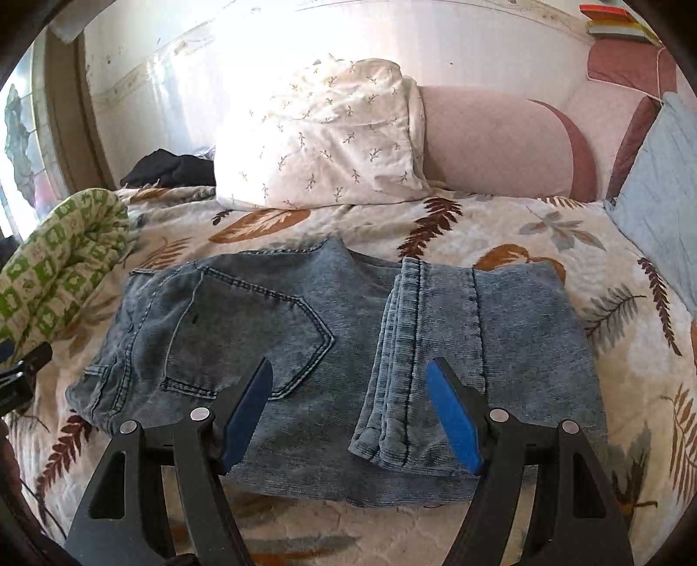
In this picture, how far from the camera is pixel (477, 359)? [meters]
0.166

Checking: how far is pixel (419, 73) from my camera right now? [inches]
20.9

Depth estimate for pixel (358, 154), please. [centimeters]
36.2

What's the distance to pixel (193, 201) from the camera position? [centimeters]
48.6

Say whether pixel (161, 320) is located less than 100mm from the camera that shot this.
No.

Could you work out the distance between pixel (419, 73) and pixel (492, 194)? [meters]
0.425

